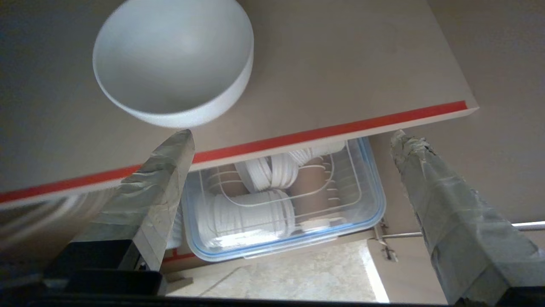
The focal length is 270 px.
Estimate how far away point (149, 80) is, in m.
0.214
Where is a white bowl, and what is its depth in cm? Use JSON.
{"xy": [173, 51], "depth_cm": 22.3}
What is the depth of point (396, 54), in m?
0.251
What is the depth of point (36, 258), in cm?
41.6
